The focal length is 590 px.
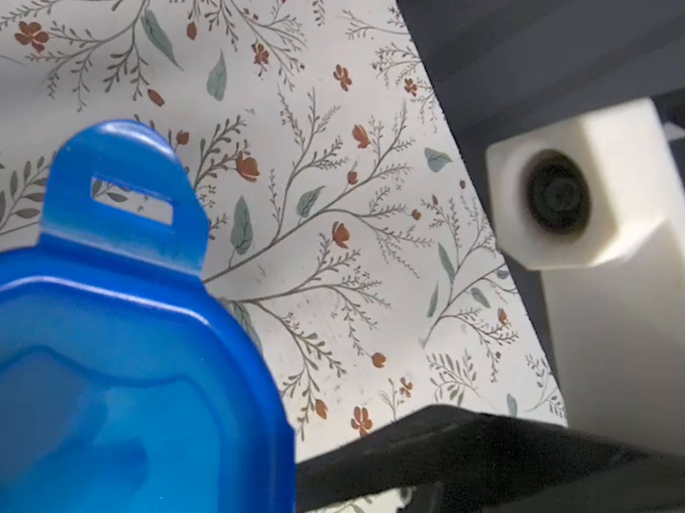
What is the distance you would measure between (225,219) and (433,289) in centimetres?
17.1

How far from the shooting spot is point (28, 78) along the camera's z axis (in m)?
0.242

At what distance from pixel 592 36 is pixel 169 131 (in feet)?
1.087

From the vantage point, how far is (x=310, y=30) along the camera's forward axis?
397 mm

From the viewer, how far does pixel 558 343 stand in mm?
153

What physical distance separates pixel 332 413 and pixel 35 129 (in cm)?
20.5

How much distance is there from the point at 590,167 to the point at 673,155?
1.5cm

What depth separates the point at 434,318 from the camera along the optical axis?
1.356 ft

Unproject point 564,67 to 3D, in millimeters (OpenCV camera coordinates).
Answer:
(155, -130, 497)

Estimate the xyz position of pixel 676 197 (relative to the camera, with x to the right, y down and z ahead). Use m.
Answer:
(0.062, -0.010, 0.133)

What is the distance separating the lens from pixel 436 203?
45.2cm

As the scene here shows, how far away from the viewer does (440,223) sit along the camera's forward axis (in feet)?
1.469

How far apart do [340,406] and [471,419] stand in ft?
0.605

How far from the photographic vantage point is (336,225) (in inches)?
14.45

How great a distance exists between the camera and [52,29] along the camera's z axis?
0.846 feet

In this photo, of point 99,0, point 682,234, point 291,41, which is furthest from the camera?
point 291,41

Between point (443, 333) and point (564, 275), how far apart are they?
274mm

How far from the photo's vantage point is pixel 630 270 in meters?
0.137

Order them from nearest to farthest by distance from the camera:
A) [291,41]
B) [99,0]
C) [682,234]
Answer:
[682,234] → [99,0] → [291,41]

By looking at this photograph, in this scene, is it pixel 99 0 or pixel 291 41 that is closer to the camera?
pixel 99 0

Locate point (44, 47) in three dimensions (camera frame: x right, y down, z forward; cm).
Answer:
(-13.8, -9.1, 25.2)

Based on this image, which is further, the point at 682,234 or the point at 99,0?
the point at 99,0
